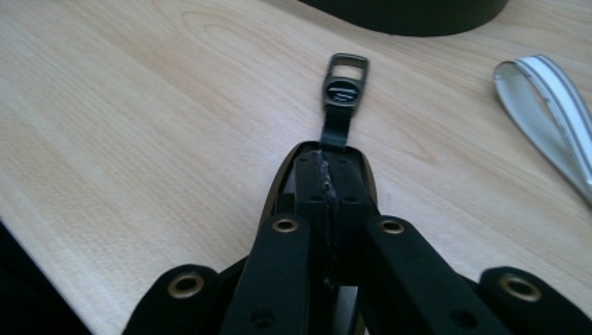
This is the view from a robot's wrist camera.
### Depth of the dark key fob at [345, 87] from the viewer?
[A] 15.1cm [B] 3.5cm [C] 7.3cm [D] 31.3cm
[A]

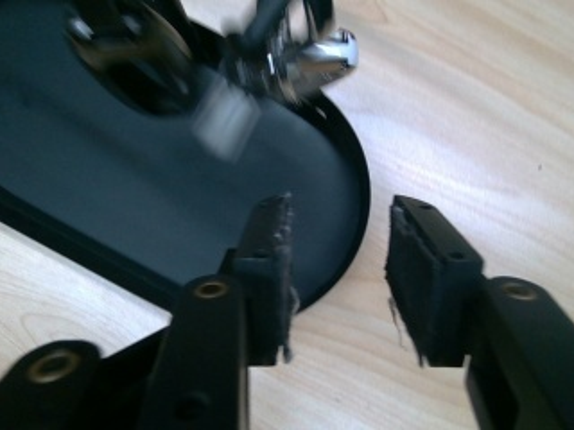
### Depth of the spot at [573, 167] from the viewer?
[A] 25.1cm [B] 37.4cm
[A]

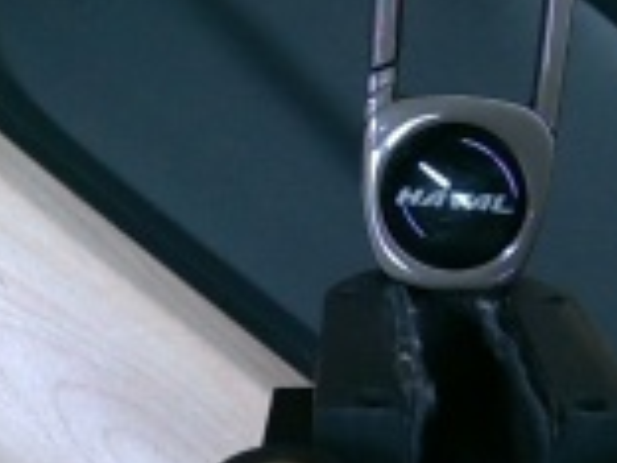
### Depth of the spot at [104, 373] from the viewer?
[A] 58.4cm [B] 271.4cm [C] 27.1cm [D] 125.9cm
[C]

